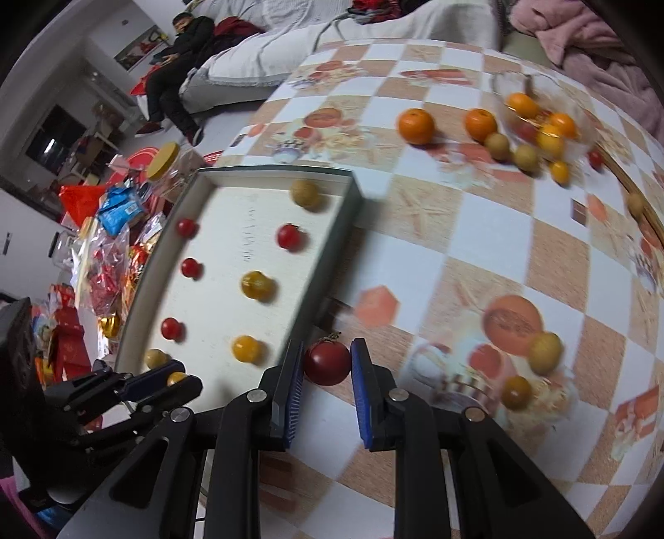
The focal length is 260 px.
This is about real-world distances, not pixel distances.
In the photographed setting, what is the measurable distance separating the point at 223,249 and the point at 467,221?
0.227m

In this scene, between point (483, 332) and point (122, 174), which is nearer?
point (483, 332)

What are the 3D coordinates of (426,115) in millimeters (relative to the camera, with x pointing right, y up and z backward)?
(93, 155, -185)

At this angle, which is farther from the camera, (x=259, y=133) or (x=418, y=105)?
(x=259, y=133)

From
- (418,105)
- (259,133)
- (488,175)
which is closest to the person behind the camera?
(488,175)

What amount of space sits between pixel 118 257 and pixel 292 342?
0.613 m

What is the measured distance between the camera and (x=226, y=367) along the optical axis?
7.91 inches

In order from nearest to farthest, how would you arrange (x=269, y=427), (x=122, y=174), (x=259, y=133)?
(x=269, y=427) < (x=259, y=133) < (x=122, y=174)

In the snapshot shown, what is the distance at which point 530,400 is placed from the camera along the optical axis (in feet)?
0.394

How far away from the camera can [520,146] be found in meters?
0.154

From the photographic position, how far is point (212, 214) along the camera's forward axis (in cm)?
27.1

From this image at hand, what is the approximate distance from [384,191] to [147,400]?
24.4 centimetres

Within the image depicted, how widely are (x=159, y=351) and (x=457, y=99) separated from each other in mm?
438

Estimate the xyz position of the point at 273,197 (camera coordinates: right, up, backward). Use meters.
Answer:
(-0.053, 0.087, -0.244)

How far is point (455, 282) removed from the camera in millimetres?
166

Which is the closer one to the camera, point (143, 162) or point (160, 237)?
point (160, 237)

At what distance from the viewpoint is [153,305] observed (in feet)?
0.848

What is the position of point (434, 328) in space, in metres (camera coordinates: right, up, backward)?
(0.075, -0.031, -0.162)

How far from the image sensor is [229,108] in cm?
149.8

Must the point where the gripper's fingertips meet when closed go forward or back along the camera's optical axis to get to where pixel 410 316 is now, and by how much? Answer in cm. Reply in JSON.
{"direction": "forward", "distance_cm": 4.1}

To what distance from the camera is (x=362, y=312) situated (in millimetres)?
184

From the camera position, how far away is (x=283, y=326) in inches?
7.73

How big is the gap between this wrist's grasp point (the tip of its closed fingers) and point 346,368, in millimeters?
16

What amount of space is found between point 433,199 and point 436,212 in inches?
0.53

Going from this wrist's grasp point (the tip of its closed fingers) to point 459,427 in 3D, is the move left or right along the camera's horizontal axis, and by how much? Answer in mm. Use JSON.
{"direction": "right", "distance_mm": 42}

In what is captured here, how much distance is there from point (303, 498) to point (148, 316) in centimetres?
26.0

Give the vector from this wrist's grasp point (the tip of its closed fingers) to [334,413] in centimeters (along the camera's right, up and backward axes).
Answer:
(0.5, -5.8, -3.8)
